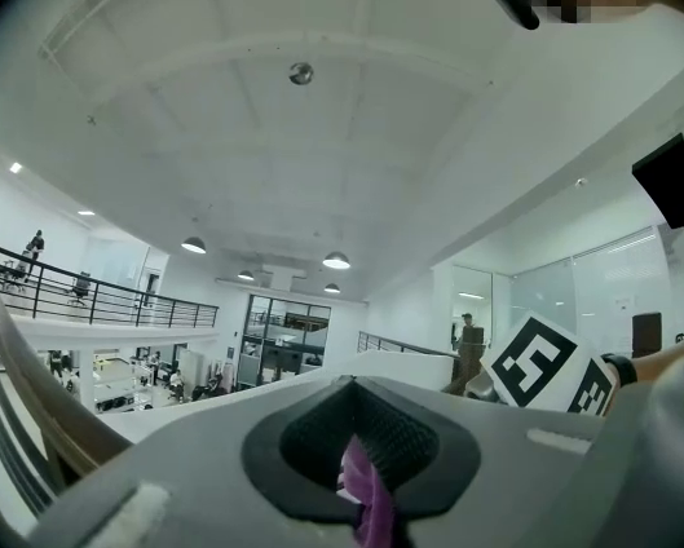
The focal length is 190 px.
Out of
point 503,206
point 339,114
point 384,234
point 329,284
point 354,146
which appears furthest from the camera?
point 329,284

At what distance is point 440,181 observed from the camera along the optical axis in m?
2.294

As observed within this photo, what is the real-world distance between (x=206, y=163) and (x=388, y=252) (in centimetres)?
421.3

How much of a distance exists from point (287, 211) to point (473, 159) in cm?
373.3

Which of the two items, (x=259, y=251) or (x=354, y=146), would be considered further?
(x=259, y=251)

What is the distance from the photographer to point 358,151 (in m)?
2.669

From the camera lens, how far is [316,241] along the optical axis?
17.823ft

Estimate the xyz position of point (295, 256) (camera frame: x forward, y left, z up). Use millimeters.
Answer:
(6593, 1590, 602)

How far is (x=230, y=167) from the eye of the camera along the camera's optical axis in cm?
315.4

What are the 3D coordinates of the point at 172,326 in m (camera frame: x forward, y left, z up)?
(4.630, 4.986, -1.491)

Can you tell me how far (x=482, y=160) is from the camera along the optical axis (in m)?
1.427

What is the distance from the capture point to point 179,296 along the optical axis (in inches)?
194.38

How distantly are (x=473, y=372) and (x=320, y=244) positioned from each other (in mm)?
4910

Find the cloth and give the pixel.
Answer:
[373, 516]

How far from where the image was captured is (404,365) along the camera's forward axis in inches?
59.88

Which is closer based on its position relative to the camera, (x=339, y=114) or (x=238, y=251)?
(x=339, y=114)

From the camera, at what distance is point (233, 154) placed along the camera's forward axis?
9.417 ft

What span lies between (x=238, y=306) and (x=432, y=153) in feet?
25.426
